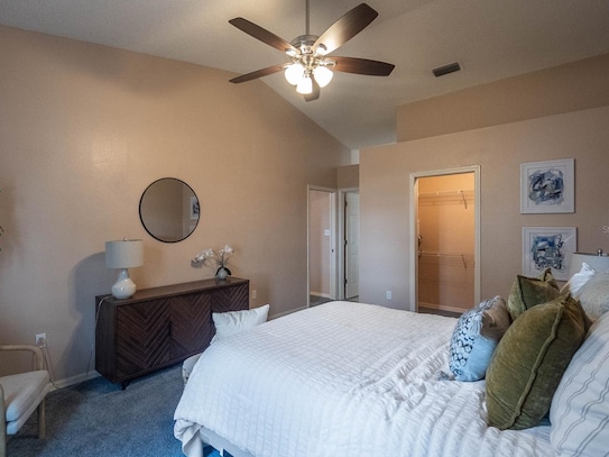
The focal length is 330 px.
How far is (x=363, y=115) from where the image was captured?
5095 millimetres

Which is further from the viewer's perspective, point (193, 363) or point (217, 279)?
point (217, 279)

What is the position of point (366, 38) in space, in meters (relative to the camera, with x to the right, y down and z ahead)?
(0.62, -1.93, 3.44)

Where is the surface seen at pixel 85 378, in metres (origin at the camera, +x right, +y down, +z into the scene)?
(-2.00, 1.37, 2.91)

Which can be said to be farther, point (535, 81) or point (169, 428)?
point (535, 81)

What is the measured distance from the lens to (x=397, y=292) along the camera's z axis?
451cm

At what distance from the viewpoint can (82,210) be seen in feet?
9.51

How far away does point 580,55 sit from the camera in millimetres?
3640

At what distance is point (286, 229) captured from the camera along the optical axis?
16.3 feet

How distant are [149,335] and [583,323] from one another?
116 inches

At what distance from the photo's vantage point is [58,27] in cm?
264

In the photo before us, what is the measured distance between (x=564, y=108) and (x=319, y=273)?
4198mm

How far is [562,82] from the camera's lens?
3821mm

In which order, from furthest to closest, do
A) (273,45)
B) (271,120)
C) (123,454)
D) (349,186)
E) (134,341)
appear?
(349,186) > (271,120) > (134,341) > (273,45) > (123,454)

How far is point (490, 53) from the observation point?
11.9 feet

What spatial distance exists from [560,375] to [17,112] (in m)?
3.74

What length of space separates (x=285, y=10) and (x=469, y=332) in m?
2.92

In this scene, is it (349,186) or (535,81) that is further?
(349,186)

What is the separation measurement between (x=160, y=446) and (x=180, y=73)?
3.50 metres

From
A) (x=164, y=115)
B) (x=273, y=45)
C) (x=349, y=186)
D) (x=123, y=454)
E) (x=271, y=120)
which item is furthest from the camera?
(x=349, y=186)

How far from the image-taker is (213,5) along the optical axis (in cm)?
270

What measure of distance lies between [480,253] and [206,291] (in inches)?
122

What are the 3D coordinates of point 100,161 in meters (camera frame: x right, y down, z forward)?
(-1.92, -0.63, 3.01)
